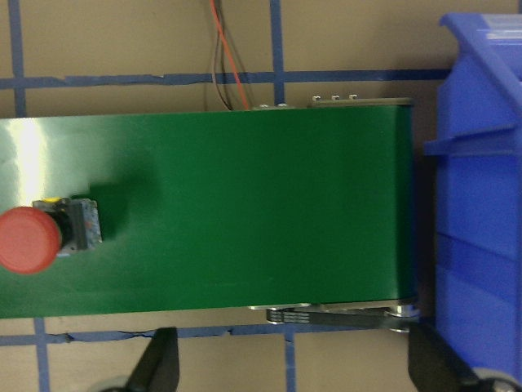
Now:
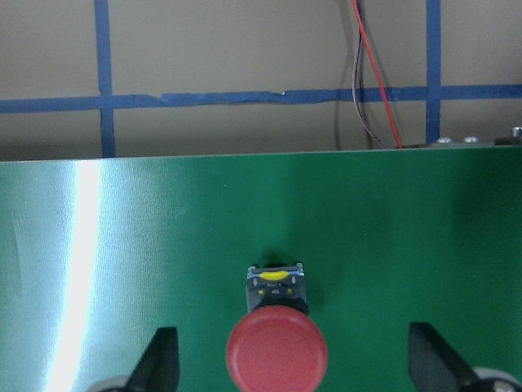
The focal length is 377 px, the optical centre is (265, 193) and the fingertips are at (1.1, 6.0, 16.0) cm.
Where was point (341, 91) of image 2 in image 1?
[207, 74]
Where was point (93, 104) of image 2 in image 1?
[8, 84]
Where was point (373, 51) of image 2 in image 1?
[231, 45]
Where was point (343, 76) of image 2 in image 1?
[209, 63]
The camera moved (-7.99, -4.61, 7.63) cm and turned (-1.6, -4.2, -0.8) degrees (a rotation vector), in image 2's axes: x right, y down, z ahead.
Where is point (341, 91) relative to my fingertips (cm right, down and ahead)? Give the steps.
Same point in image 1: (207, 74)
Lens distortion: small
Without the rotation = (207, 74) rotated by (1.6, 4.2, 0.8) degrees = (236, 63)
Parallax in x = 236 - 341 = -105 px
Pixels from centre = 236 - 265 = -29 px
Depth = (focal length * move right - pixels from centre * move ahead) / parallax = (377 * (-7.99) - (-29) * 7.63) / (-105) = (-3012.23 - (-221.27)) / (-105) = -2790.96 / (-105) = 26.6 cm
Right of the camera = (x - centre x) * depth / focal length = (341 - 265) * 26.6 / 377 = 5.4 cm
Down from the camera = (y - centre y) * depth / focal length = (91 - 193) * 26.6 / 377 = -7.2 cm
Offset = (right, down, depth) - fingertips = (5.4, -7.2, 26.6) - (1.1, 6.0, 16.0) = (4.3, -13.2, 10.6) cm
If I closed now, would that point be between the fingertips? no
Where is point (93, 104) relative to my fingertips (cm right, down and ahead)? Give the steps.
Same point in image 1: (8, 84)
Lens distortion: small
Without the rotation = (8, 84) rotated by (1.6, 4.2, 0.8) degrees = (46, 74)
Parallax in x = 46 - 93 = -47 px
Pixels from centre = 46 - 265 = -219 px
Depth = (focal length * move right - pixels from centre * move ahead) / parallax = (377 * (-7.99) - (-219) * 7.63) / (-47) = (-3012.23 - (-1670.97)) / (-47) = -1341.26 / (-47) = 28.5 cm
Right of the camera = (x - centre x) * depth / focal length = (93 - 265) * 28.5 / 377 = -13.0 cm
Down from the camera = (y - centre y) * depth / focal length = (104 - 193) * 28.5 / 377 = -6.7 cm
Offset = (right, down, depth) - fingertips = (-13.0, -6.7, 28.5) - (1.1, 6.0, 16.0) = (-14.1, -12.7, 12.5) cm
If I closed now, would that point be between the fingertips? no
